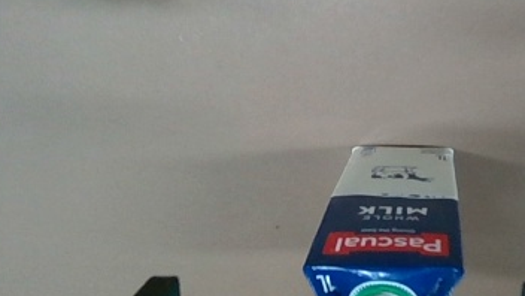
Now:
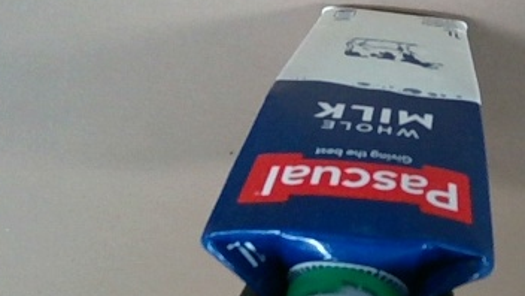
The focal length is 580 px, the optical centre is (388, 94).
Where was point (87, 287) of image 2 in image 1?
out of view
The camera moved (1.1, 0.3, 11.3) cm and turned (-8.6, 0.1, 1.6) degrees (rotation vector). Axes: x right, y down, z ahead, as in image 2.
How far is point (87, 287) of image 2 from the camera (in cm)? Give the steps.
In image 1: out of view, so can't triangulate
Depth by eye ≈ 39.1 cm
